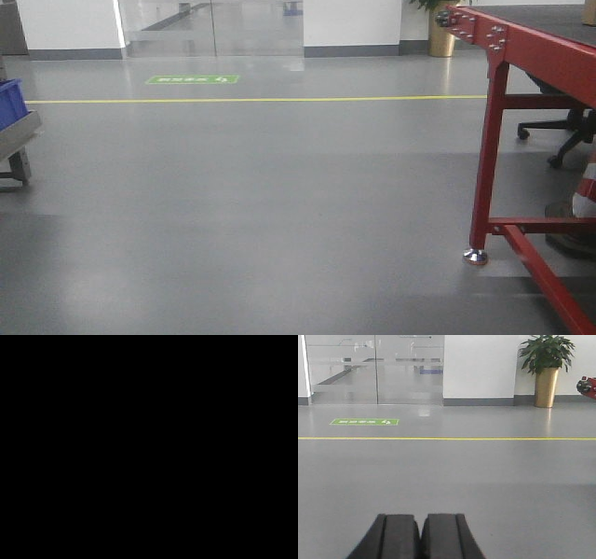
Estimate depth: the green floor sign at (365,421).
Answer:
Around 3.65m.
which is nearer, point (434,522) or point (493,453)
Answer:
Point (434,522).
farther from camera: point (357,533) or point (337,446)?
Answer:
Point (337,446).
Distance from camera: which is greater, point (583,450) or point (574,498)?
Answer:
Point (583,450).
Estimate the distance from the camera to point (423,508).
Answer:
Around 1.96m.
